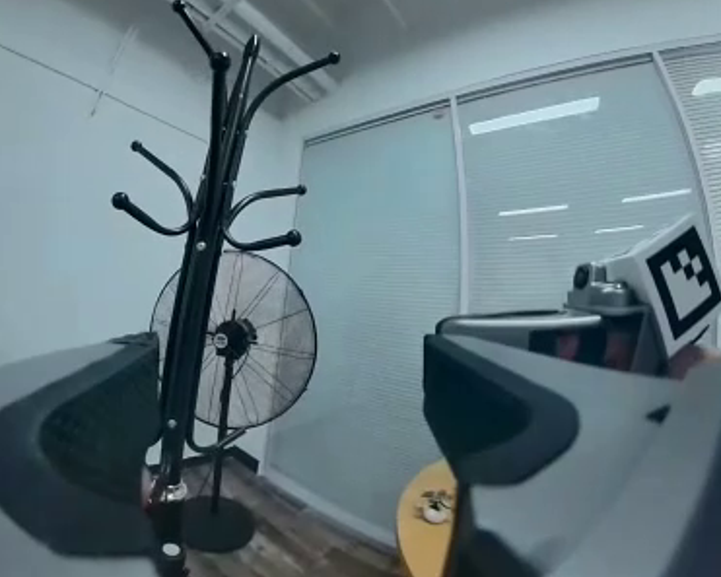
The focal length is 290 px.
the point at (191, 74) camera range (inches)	53.0
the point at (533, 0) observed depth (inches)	45.4
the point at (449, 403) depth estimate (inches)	3.4
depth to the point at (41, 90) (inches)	25.1
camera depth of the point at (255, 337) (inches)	48.0
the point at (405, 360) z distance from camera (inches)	58.7
